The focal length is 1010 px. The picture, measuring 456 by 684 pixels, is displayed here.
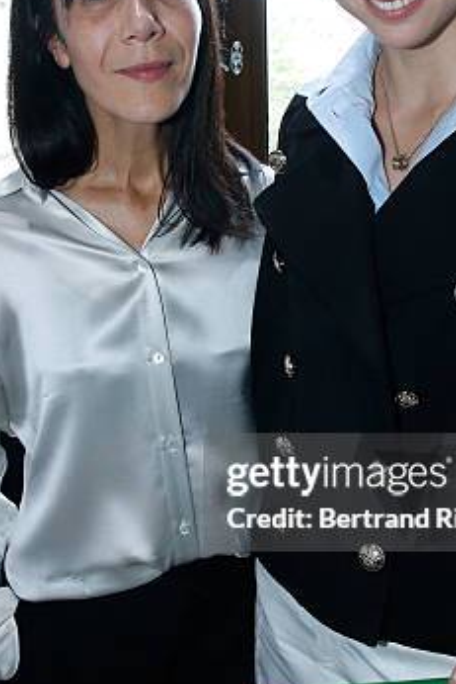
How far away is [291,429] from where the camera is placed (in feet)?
3.14

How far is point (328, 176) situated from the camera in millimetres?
906

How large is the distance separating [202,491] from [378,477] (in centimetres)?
22

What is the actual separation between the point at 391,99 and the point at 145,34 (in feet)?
0.80

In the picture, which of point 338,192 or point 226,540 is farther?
point 226,540

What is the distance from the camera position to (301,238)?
2.96 feet

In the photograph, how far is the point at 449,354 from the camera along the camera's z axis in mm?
821

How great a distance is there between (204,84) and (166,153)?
8 cm

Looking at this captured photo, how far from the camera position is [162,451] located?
1.03 m

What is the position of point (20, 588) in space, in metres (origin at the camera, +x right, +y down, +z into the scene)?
(-0.21, 0.25, 1.05)

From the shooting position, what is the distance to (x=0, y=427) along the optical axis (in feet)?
3.67

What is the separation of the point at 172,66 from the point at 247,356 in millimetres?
302

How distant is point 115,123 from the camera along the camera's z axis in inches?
41.3

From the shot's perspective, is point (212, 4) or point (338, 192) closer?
point (338, 192)

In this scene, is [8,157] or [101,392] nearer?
[101,392]

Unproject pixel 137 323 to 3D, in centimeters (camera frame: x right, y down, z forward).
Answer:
(-9, -2, 101)

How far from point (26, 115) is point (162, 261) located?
21 centimetres

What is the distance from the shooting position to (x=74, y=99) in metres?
1.07

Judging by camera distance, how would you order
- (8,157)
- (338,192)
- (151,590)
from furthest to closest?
(8,157), (151,590), (338,192)

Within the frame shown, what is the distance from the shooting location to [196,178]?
3.47 ft

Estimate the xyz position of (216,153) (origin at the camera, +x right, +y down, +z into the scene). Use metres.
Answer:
(-0.01, -0.20, 1.08)

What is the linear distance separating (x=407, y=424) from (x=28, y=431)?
0.40 meters

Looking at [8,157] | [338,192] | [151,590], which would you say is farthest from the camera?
[8,157]
